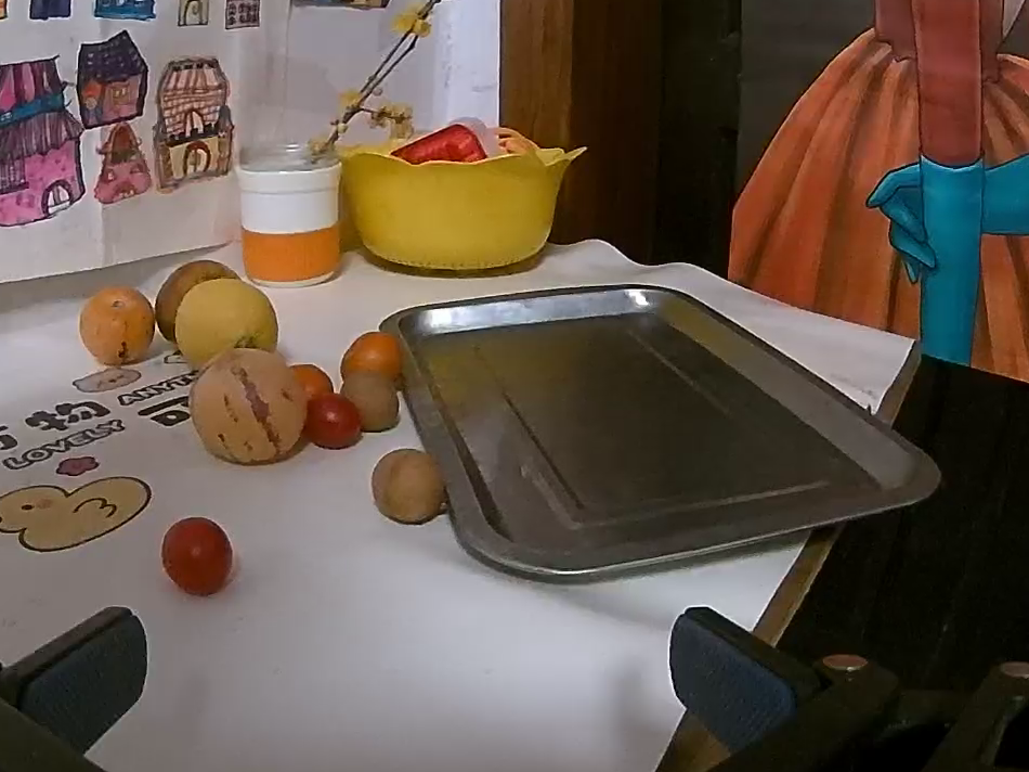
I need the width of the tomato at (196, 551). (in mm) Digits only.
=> 23
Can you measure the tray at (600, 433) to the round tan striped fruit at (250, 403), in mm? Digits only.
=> 160
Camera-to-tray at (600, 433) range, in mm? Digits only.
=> 369
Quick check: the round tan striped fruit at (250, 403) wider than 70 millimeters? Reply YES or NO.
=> NO
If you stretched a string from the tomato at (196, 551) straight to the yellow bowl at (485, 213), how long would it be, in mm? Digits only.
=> 436
